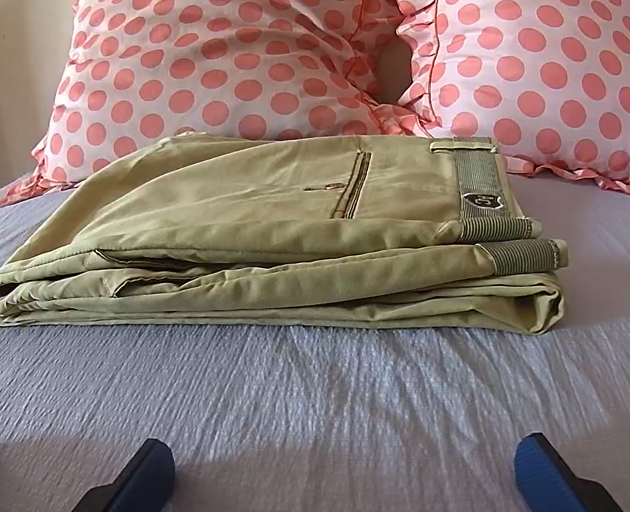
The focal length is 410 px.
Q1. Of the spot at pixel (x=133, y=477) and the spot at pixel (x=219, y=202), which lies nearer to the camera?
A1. the spot at pixel (x=133, y=477)

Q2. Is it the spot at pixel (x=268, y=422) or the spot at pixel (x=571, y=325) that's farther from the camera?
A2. the spot at pixel (x=571, y=325)

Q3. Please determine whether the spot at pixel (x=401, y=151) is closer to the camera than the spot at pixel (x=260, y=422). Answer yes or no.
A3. no

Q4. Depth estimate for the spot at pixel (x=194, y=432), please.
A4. approximately 120 mm

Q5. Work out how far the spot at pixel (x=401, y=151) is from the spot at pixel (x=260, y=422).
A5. approximately 242 mm

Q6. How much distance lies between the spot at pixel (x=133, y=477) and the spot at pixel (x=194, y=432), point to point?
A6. approximately 38 mm

